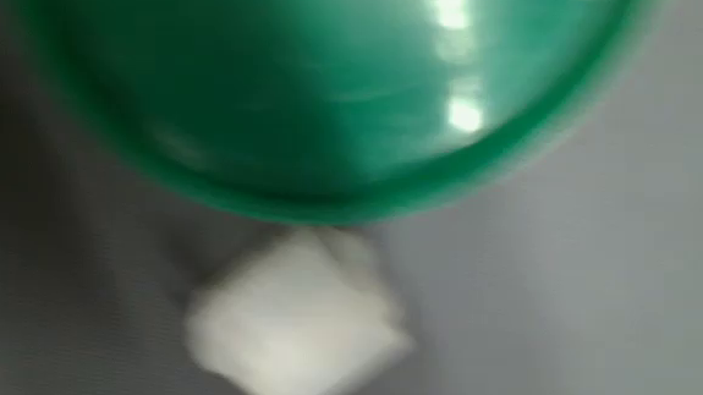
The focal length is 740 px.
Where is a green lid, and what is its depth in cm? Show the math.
Position in the image: (313, 60)
Endpoints: (48, 60), (596, 60)
Apparent size = 596 − 48 = 548 px
True size ≈ 7.7 cm
Depth = focal length × true size ÷ apparent size = 740 × 7.7 ÷ 548 = 10.4 cm
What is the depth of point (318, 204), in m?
0.114
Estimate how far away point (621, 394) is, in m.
0.141
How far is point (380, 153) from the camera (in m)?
0.113
